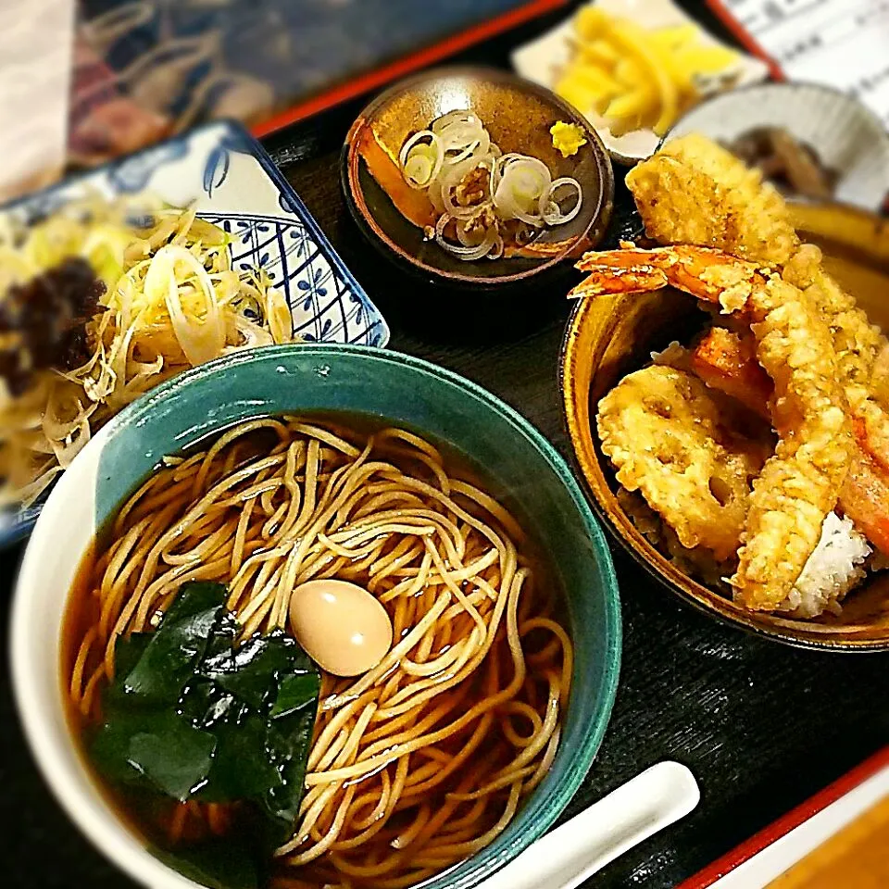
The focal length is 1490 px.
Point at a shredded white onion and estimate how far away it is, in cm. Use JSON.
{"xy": [487, 194], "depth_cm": 53.6}
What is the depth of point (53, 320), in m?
0.498
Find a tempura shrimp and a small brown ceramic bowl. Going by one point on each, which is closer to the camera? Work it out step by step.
Tempura shrimp: pixel (792, 404), depth ≈ 45.3 cm
Small brown ceramic bowl: pixel (510, 132), depth ≈ 54.8 cm
Depths: 45.3 < 54.8
Closer to the camera: tempura shrimp
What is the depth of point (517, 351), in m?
0.515
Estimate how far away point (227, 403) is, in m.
0.424
